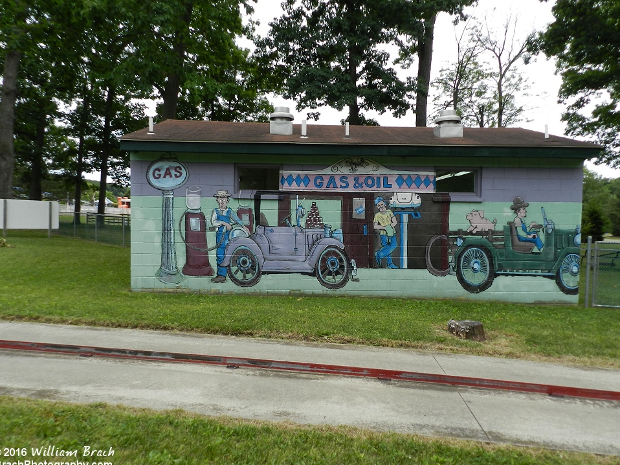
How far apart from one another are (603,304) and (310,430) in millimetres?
9318

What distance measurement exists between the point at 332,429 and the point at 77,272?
10.8 m

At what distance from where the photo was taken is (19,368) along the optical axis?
5.02 metres

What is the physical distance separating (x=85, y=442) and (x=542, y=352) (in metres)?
6.13

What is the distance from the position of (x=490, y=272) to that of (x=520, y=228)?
1.27 meters

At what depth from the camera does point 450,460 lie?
333 centimetres

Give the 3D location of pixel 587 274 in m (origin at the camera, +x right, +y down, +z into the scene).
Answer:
(6.20, 0.93, 9.23)

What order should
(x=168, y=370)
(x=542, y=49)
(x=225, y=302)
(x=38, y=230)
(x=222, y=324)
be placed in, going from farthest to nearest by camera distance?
1. (x=38, y=230)
2. (x=542, y=49)
3. (x=225, y=302)
4. (x=222, y=324)
5. (x=168, y=370)

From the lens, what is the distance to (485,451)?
3.50 meters

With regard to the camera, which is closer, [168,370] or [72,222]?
[168,370]

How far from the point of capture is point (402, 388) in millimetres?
4949

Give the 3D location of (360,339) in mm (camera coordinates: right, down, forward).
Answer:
(805, 1718, 6606)

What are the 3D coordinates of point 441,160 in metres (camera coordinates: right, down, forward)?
(3.17, -1.72, 9.98)

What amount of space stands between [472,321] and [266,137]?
6404 mm

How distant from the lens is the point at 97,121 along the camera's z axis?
29.8 metres

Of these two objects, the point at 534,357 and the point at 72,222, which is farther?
the point at 72,222

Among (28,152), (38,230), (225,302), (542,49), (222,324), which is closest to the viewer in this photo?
(222,324)

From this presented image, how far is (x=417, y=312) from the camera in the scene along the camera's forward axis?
8.49m

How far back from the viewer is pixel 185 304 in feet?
28.1

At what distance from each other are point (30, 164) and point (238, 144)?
29927mm

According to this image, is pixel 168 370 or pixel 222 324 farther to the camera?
pixel 222 324

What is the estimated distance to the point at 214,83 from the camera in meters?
18.9

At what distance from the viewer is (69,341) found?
598cm
